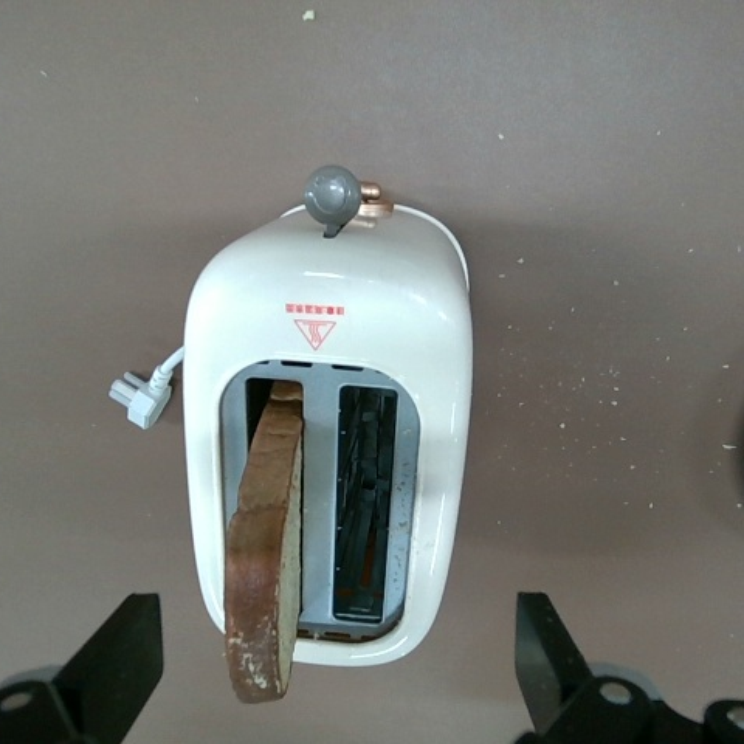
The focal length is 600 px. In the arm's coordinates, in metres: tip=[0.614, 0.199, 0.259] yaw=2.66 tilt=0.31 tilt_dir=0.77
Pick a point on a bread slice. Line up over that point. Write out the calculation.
Bread slice: pixel (265, 527)
Going straight down, the gripper lands at: (380, 418)
Offset right in the picture ~ -0.036 m
Offset up in the picture ~ -0.012 m
Picture right, in the arm's axes = (cos(yaw), sin(yaw)) = (cos(2.66), sin(2.66)) = (-0.886, 0.463)
Picture up, in the arm's axes = (-sin(yaw), cos(yaw)) = (-0.463, -0.886)
Move = offset right * picture right + offset up * picture up = -0.036 * (-0.886, 0.463) + (-0.012) * (-0.463, -0.886) = (0.037, -0.006) m
New position = tip + move = (0.614, 0.199) + (0.037, -0.006) = (0.651, 0.193) m
Length of the move = sqrt(0.037**2 + (-0.006)**2) = 0.037 m
Lined up before moving (within 0.02 m)? 0.037 >= 0.02, so no
